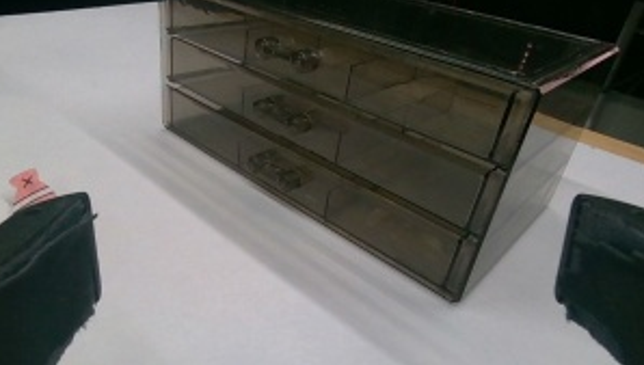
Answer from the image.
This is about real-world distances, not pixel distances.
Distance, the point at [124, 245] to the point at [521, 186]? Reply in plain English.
I get 18.6 centimeters.
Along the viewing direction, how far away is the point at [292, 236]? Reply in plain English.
The depth is 24.8 centimeters.
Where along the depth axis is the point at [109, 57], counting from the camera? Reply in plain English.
Roughly 46.5 centimeters from the viewpoint.
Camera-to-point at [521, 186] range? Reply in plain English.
Roughly 21.3 centimeters from the viewpoint.
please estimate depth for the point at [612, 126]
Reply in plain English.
Looks like 142.3 centimeters.
